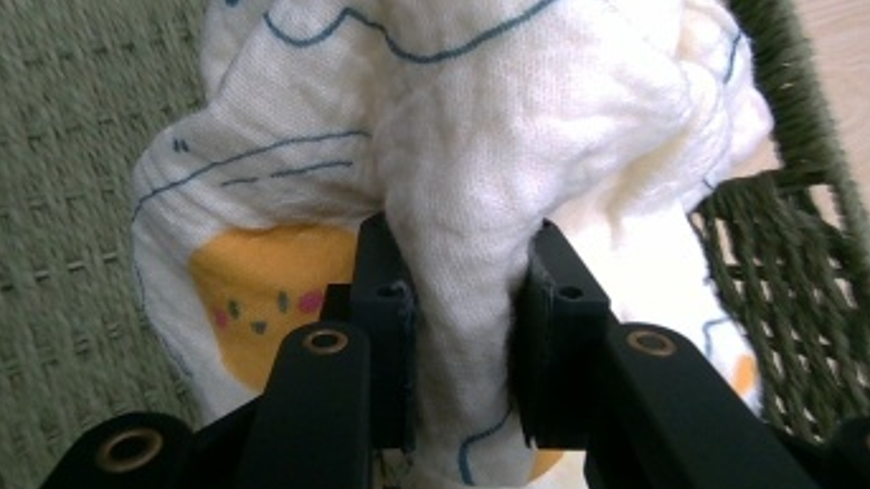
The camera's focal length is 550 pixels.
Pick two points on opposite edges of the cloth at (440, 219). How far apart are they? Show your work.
True span ≈ 11.5 cm
Opposite edges: (133, 219), (686, 219)
Apparent span = 686 - 133 = 553 px
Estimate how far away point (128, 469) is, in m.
0.05
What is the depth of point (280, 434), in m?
0.06
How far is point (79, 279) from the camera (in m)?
0.20
